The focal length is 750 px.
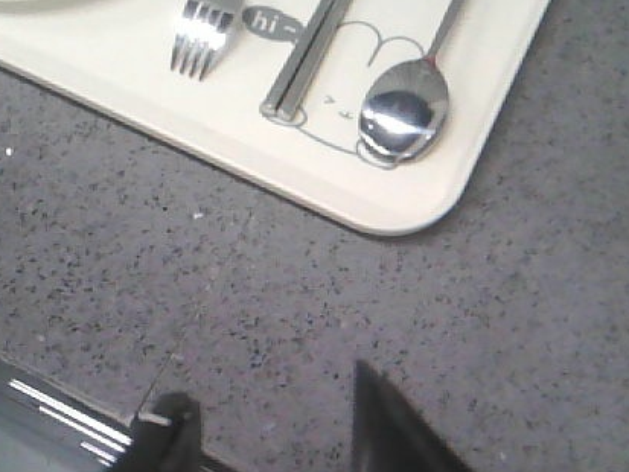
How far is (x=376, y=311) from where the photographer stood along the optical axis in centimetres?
30.0

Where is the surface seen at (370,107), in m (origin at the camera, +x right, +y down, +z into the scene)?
(0.025, -0.057, 0.334)

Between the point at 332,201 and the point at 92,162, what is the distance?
0.105 metres

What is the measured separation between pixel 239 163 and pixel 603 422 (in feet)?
0.565

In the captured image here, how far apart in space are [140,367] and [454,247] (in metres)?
0.136

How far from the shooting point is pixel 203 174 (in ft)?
1.056

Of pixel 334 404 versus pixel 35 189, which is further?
pixel 35 189

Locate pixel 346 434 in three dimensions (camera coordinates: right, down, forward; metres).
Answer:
(0.012, 0.073, 0.279)

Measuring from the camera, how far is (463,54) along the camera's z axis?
0.358 m

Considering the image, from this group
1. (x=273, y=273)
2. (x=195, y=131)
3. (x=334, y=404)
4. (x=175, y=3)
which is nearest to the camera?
(x=334, y=404)

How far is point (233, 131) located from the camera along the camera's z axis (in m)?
0.331

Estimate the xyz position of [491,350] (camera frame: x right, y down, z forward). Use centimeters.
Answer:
(6.8, 4.5, 29.7)

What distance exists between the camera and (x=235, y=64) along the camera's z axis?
34.6 cm

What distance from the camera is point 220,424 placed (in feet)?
0.908

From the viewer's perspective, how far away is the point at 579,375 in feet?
0.968

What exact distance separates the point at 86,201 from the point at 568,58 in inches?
9.11

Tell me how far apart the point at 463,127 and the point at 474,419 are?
0.422 ft

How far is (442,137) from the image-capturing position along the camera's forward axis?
1.106 ft

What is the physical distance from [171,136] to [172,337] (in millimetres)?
88

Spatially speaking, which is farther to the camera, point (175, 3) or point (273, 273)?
point (175, 3)

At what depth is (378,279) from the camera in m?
0.307

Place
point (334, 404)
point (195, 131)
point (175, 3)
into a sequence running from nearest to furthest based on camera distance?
1. point (334, 404)
2. point (195, 131)
3. point (175, 3)

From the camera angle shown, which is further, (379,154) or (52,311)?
(379,154)
